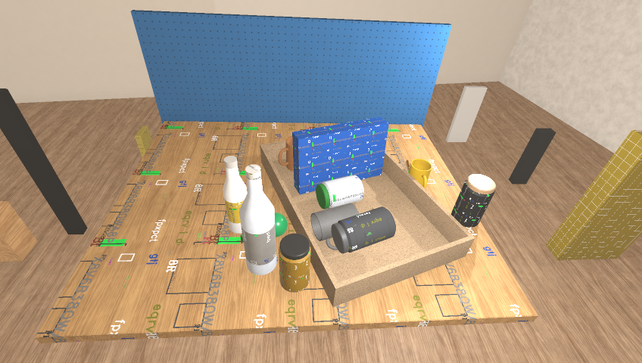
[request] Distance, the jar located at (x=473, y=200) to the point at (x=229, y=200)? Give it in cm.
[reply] 66.2 centimetres
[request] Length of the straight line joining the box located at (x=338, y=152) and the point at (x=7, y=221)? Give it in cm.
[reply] 178.5 centimetres
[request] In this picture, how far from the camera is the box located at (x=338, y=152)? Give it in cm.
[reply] 101.3 centimetres
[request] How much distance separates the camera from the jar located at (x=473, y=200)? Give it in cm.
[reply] 91.1 centimetres
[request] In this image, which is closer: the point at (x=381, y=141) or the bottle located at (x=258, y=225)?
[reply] the bottle located at (x=258, y=225)
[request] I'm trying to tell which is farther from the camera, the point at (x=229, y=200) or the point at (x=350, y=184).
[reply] the point at (x=350, y=184)
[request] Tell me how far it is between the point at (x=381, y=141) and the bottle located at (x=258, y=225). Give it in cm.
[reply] 53.9 centimetres
